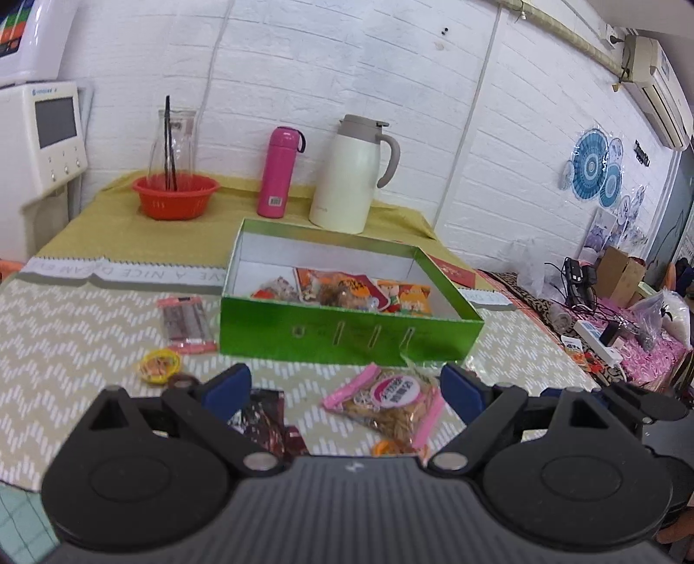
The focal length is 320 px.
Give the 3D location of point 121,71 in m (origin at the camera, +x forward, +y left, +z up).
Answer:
(0.445, 0.526, 0.482)

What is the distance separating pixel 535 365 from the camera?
42.3 centimetres

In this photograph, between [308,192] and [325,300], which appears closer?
[325,300]

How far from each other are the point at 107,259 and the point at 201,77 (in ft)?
1.486

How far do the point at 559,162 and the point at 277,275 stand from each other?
3.536 ft

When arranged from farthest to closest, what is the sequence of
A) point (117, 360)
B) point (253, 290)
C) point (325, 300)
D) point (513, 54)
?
point (513, 54), point (253, 290), point (325, 300), point (117, 360)

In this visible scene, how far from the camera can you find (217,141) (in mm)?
624

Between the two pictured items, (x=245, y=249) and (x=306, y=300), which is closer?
(x=306, y=300)

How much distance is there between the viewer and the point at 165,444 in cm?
5.7

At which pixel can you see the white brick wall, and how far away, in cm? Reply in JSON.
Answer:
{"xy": [347, 65], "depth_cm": 62.1}

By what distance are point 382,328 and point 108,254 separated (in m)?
0.406

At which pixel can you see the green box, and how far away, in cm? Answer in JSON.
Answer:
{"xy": [343, 335], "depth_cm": 30.7}

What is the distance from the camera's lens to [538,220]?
1.051m

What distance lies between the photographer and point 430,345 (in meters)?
0.342

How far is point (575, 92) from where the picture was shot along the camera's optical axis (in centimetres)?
80.8

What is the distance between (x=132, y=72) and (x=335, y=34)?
47.1 cm

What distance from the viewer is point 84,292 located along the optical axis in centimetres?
28.7

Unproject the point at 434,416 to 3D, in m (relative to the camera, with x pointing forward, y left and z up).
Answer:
(0.253, -0.065, -0.108)

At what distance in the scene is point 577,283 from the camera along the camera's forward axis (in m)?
1.028
